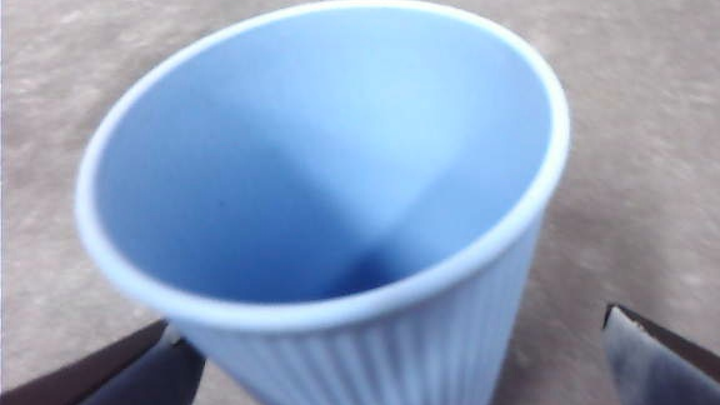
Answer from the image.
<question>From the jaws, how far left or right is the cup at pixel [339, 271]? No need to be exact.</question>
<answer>Left by 0.02 m</answer>
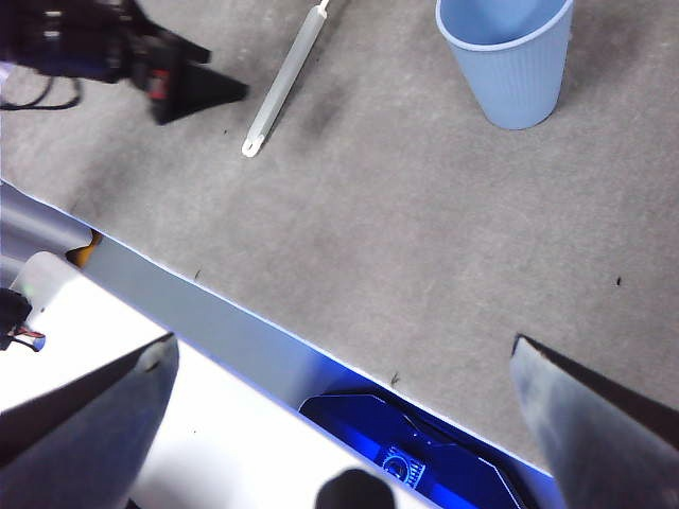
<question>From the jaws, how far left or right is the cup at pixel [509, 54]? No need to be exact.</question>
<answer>Right by 0.09 m</answer>
